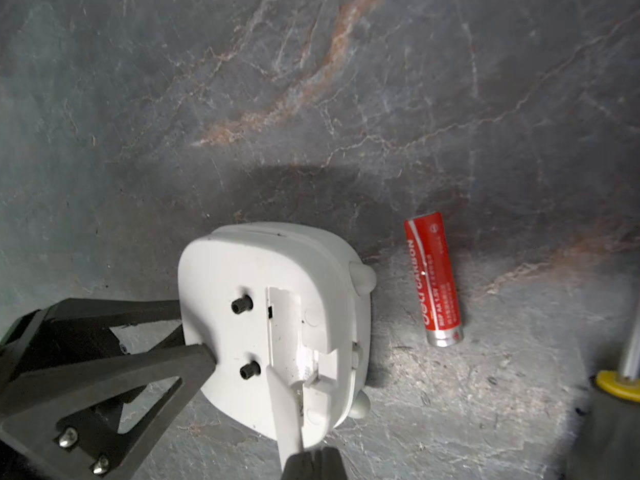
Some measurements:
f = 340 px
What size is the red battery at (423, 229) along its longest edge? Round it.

around 5 cm

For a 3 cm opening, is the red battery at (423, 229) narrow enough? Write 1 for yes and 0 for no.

1

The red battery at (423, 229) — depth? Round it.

About 12 cm.

